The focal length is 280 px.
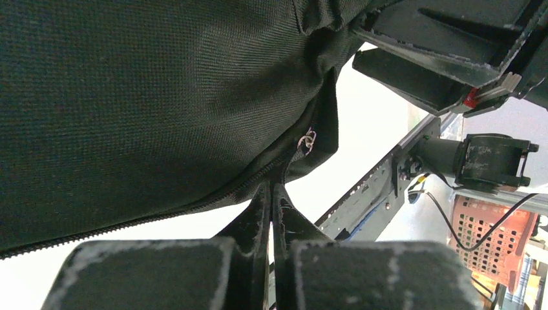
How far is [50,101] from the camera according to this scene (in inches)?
3.84

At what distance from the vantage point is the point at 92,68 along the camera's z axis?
99 millimetres

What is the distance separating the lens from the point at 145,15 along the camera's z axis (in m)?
0.104

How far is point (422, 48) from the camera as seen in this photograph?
0.148 metres

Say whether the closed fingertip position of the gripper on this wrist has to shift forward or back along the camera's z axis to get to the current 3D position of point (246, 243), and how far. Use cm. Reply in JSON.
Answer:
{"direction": "back", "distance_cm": 7.4}

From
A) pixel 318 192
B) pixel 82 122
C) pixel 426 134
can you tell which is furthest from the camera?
pixel 426 134

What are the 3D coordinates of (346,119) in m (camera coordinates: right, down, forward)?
(0.082, -0.042, 0.322)

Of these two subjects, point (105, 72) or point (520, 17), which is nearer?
point (105, 72)

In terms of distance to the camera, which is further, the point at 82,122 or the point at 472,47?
the point at 472,47

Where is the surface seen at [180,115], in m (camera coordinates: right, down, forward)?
(-0.043, -0.019, 0.126)

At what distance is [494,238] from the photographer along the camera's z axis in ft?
2.470

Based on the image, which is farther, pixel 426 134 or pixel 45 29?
pixel 426 134

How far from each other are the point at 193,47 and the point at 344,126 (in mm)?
235

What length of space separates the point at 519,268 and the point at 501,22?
87.5 centimetres

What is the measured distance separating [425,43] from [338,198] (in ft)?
0.737

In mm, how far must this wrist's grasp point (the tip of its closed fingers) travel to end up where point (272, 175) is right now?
23

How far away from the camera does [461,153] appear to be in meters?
0.426

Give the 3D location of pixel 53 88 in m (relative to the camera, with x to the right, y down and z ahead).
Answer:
(-0.078, -0.024, 0.096)

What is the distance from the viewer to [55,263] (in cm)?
14.6

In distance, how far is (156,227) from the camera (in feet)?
0.604

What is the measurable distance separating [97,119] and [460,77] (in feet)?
0.576

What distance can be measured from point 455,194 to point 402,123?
1.658 feet

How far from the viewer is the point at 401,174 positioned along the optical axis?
44.6cm

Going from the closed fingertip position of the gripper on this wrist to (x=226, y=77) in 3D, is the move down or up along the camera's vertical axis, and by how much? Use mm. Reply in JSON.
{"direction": "up", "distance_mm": 56}

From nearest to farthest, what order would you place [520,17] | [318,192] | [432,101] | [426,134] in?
[520,17], [432,101], [318,192], [426,134]

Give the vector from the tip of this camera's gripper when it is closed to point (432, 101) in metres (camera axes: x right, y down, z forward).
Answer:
(0.127, -0.062, 0.072)

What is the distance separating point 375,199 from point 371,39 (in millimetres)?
302
